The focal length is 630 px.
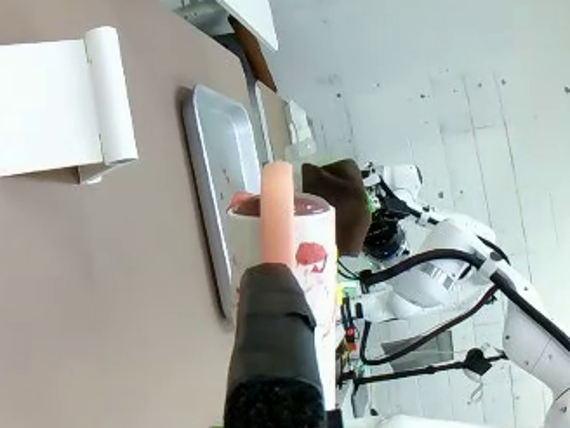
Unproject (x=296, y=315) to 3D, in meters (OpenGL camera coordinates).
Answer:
(0.003, -0.026, -0.158)

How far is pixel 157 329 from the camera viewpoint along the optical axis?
660 mm

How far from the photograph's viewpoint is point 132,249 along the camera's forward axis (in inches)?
25.26

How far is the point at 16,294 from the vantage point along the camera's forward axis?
434 millimetres

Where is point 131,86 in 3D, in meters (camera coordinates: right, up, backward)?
(-0.176, 0.150, -0.710)

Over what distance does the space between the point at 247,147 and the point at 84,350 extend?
0.669 metres

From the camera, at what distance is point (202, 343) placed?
2.553 feet

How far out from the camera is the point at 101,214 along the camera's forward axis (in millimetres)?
590

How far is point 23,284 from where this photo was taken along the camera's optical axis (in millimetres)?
443

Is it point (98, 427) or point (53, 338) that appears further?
point (98, 427)

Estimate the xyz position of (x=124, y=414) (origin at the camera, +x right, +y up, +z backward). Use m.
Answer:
(-0.147, -0.185, -0.548)

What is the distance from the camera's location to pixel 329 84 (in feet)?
12.649

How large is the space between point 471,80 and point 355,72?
71.0cm

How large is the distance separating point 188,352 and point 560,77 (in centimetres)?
342.4

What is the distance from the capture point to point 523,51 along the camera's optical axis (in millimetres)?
3534

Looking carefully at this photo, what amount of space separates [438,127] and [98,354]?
342.1 cm

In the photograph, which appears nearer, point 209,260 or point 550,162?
point 209,260

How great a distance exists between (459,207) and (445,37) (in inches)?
40.39

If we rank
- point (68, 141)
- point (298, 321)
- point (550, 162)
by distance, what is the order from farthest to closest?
point (550, 162)
point (68, 141)
point (298, 321)

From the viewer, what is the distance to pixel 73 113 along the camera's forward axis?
46.3cm

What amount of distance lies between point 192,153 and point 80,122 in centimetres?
38.8

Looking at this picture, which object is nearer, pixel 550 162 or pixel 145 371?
pixel 145 371

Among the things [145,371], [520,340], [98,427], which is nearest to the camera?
[98,427]
